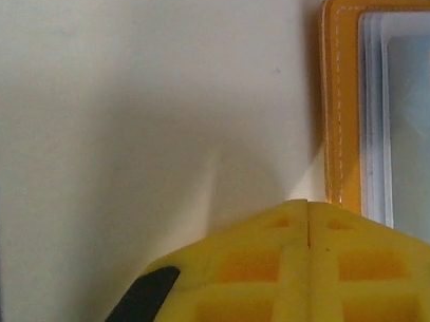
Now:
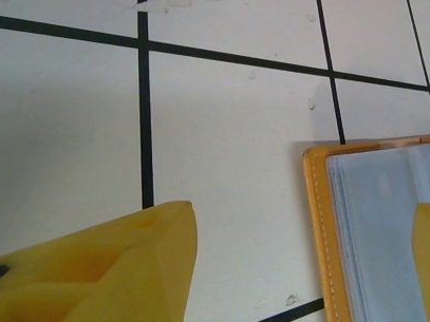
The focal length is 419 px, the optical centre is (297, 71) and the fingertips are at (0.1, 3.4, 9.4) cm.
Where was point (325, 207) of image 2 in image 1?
[348, 97]
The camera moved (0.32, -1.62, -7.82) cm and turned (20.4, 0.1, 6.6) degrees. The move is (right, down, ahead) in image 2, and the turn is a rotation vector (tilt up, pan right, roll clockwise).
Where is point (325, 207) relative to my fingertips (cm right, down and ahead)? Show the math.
Match in image 1: (348, 97)
Lens distortion: small
With the camera's turn undone = (348, 97) rotated by (-20.4, -0.1, -6.6) degrees = (364, 250)
Shift in y = 250 − 207 = 43 px
Pixels from centre = 250 − 71 = 179 px
Depth = (focal length × move down − pixels from centre × move ahead) ÷ shift = (419 × (-1.62) − 179 × (-7.82)) ÷ 43 = (-678.78 − (-1399.78)) ÷ 43 = 721 ÷ 43 = 16.8 cm
Right of the camera = (x − centre x) × depth ÷ focal length = (325 − 297) × 16.8 ÷ 419 = 1.1 cm
Down from the camera = (y − centre y) × depth ÷ focal length = (207 − 71) × 16.8 ÷ 419 = 5.5 cm
Offset = (right, down, depth) − fingertips = (1.1, 5.5, 16.8) − (0.1, 3.4, 9.4) = (1.0, 2.1, 7.4) cm
Between the fingers? no
